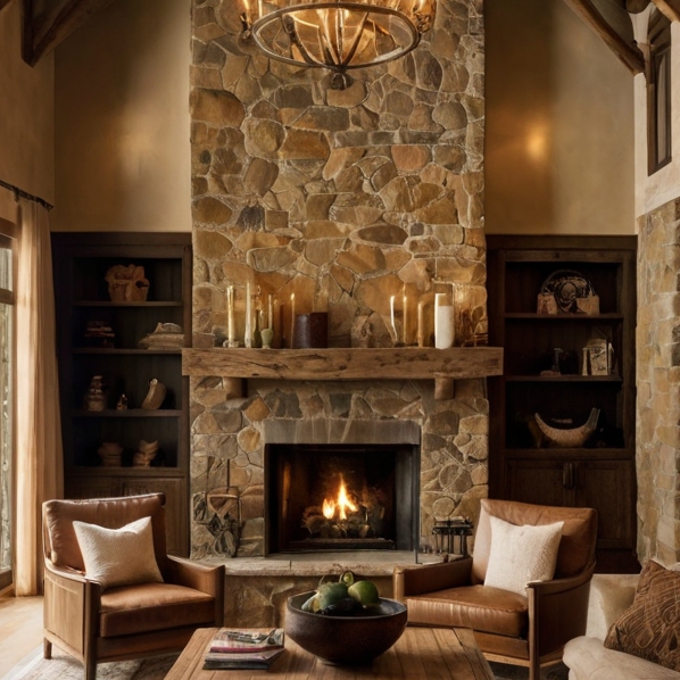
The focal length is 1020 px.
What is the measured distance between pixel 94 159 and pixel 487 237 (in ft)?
10.2

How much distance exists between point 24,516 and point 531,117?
15.6 ft

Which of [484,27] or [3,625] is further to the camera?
[484,27]

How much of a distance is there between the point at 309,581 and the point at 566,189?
3615 millimetres

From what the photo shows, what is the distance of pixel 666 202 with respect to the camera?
7.10m

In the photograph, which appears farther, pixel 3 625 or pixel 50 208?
pixel 50 208

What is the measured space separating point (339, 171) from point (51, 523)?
342 cm

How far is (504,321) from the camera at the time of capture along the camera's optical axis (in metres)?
8.06

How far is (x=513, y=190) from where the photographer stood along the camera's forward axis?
26.1 ft

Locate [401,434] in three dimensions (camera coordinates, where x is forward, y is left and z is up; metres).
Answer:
(7.46, -0.45, -0.69)

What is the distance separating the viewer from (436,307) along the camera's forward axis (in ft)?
24.1

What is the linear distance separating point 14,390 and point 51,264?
1104 mm

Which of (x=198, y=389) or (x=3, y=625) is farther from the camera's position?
(x=198, y=389)

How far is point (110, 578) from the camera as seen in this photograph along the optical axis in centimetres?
525

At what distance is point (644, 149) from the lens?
7.77 m

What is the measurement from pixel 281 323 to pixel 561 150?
259 centimetres

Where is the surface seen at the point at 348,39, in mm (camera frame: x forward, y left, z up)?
(3922, -33, 1161)

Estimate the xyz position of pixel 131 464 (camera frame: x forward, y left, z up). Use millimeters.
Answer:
(8045, 1627, -969)

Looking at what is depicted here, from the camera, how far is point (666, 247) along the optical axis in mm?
7117

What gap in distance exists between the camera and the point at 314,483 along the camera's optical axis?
7672 millimetres

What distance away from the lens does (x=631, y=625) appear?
3.99 meters
